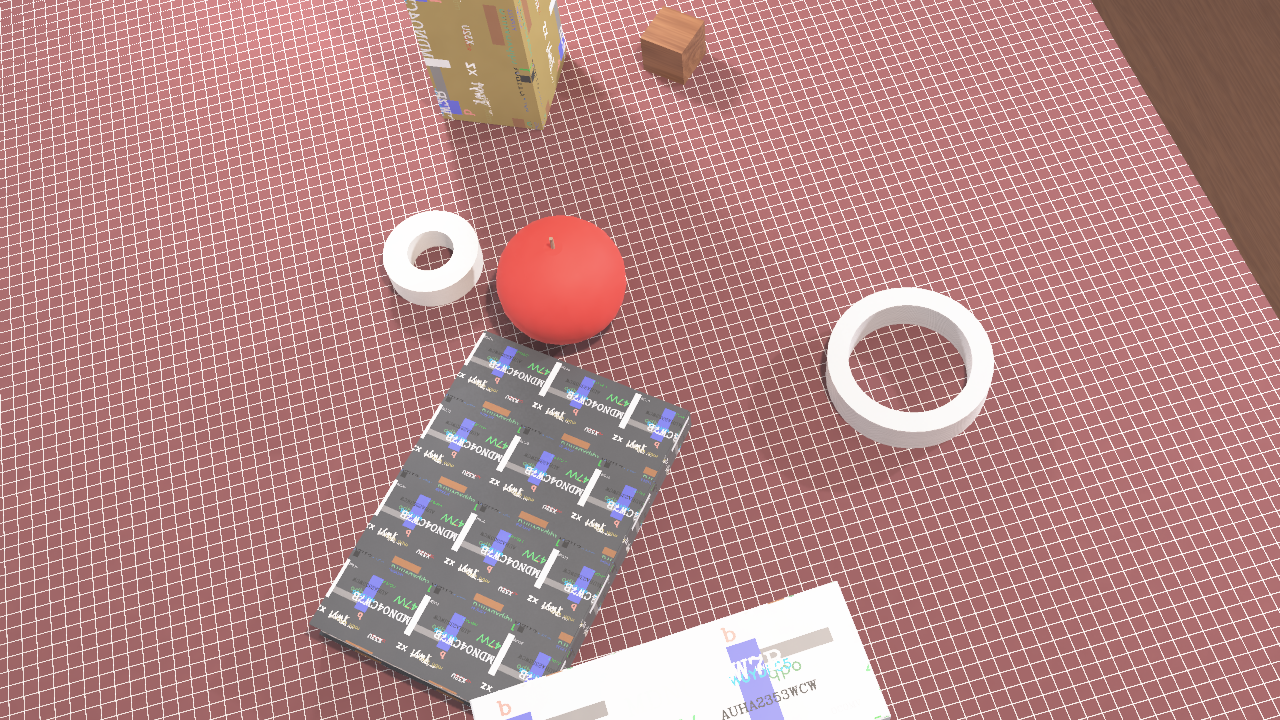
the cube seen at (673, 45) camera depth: 0.946 meters.
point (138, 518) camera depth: 0.841 meters.
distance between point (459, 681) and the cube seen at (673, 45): 0.467 meters.
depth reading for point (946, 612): 0.770 meters.
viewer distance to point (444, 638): 0.765 meters.
